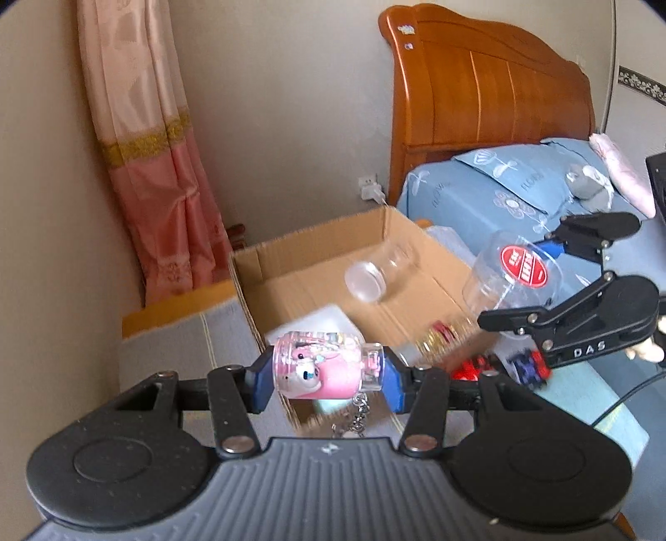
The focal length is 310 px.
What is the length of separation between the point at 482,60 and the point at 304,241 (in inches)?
45.95

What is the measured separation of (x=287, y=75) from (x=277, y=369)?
100.7 cm

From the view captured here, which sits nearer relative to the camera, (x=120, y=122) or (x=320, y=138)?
(x=120, y=122)

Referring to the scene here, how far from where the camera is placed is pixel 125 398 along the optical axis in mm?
72

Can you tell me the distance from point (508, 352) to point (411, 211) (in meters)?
0.809

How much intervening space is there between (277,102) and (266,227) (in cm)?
47.5

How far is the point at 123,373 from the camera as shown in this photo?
1.063 ft

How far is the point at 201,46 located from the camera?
26.39 inches

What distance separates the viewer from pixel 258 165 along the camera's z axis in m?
1.001

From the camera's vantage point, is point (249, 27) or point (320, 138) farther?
point (320, 138)

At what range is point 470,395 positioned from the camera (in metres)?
0.090

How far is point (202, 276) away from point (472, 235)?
74.3 cm

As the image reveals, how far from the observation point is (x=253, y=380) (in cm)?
10.1

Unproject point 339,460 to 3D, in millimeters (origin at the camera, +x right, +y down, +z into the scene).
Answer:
(2, 36, 54)

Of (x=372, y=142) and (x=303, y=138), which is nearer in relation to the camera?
(x=303, y=138)

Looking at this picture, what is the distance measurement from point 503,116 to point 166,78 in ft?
4.148

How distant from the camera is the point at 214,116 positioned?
83.0 centimetres

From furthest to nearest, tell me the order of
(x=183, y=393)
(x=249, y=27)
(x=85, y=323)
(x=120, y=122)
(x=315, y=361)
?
(x=249, y=27) → (x=120, y=122) → (x=85, y=323) → (x=315, y=361) → (x=183, y=393)

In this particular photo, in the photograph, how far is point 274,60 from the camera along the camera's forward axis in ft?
2.604

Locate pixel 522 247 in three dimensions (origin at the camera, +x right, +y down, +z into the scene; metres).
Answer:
(0.143, -0.024, 0.198)

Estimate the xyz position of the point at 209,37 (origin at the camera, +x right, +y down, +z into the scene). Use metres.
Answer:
(-0.358, -0.722, 0.662)

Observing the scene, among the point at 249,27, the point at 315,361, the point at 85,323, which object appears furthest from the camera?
the point at 249,27

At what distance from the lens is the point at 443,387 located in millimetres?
85
